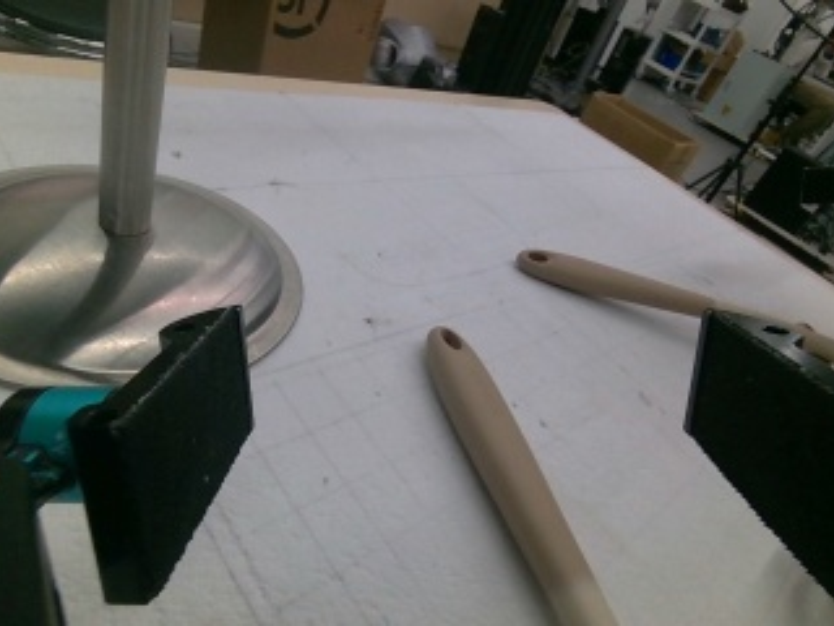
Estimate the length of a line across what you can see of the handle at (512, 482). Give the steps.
Actual size ≈ 1.9 cm
Opposite edges: (491, 494), (537, 469)
Size in the image = √((537 - 491)² + (494 - 469)²) = 52 px
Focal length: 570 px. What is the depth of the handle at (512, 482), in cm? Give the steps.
Depth = focal length · actual size / size in the image = 570 · 1.9 / 52 = 20.8 cm
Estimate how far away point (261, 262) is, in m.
0.26
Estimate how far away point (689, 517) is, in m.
0.24
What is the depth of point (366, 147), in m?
0.43
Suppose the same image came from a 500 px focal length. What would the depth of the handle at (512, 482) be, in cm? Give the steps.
Depth = focal length · actual size / size in the image = 500 · 1.9 / 52 = 18.3 cm
